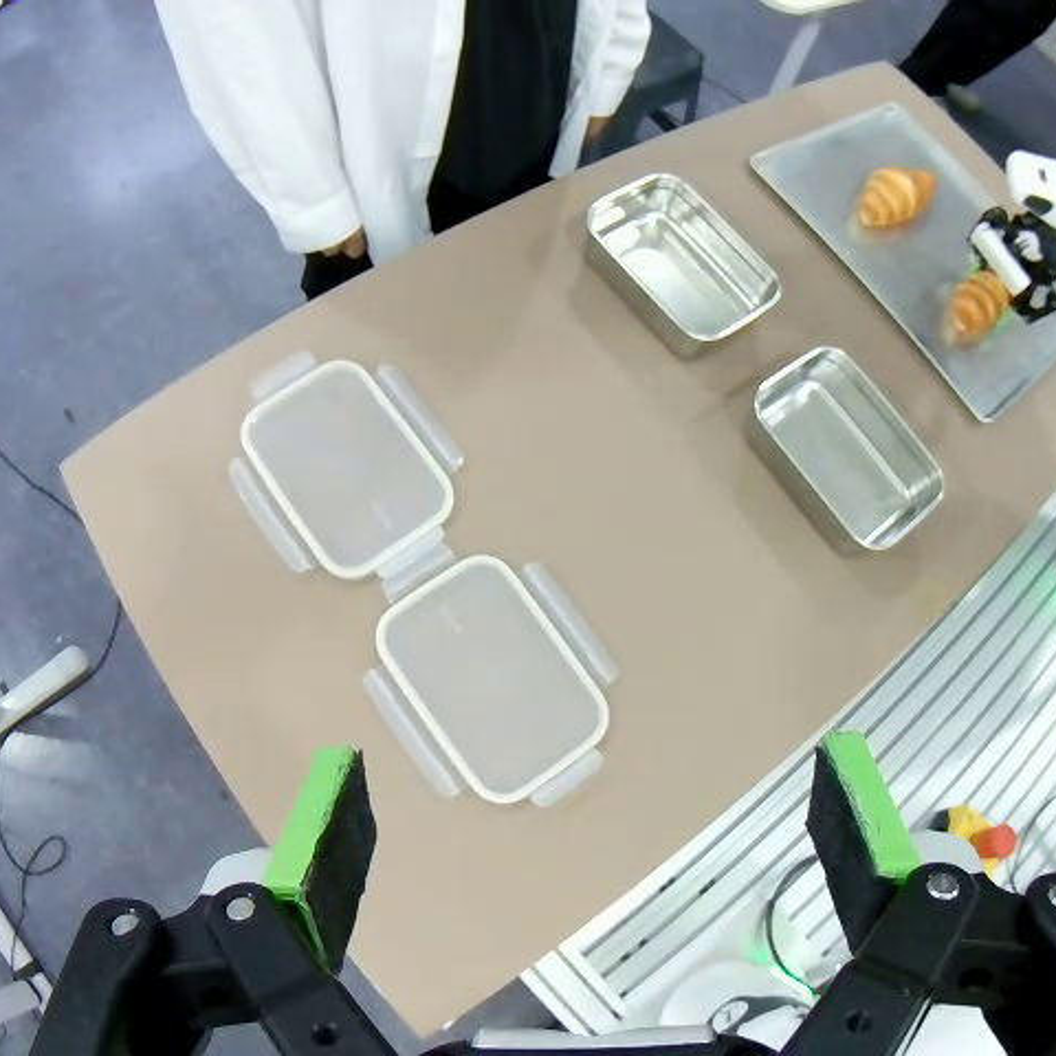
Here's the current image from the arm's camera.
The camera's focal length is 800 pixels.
To shift the view from the bread located at (x=892, y=199) toward the clip-lock lid located at (x=331, y=445), should the camera pan right or left?
Answer:
left
If you moved each item into the custom-cut foam slot meant for the other, which would refuse to go in, the bread located at (x=892, y=199) or the clip-lock lid located at (x=331, y=445)?
Answer:
the clip-lock lid
Would the bread located at (x=892, y=199) slide through a gap that the clip-lock lid located at (x=331, y=445) only barely fits through?
Answer:
yes
Suppose the lens faces south horizontally: is the clip-lock lid located at (x=331, y=445) more to the east or west of the image centre?
Answer:
east
